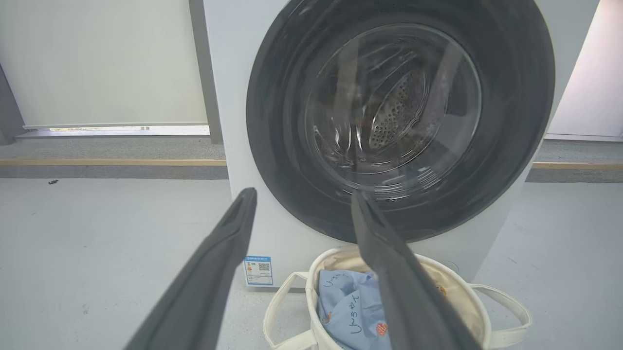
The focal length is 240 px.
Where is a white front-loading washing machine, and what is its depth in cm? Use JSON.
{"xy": [388, 97], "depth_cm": 43.6}
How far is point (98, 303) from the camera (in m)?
0.618
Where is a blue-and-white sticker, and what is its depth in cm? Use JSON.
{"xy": [258, 268], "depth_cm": 60.2}
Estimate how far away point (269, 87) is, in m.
0.378
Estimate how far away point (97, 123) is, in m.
1.389
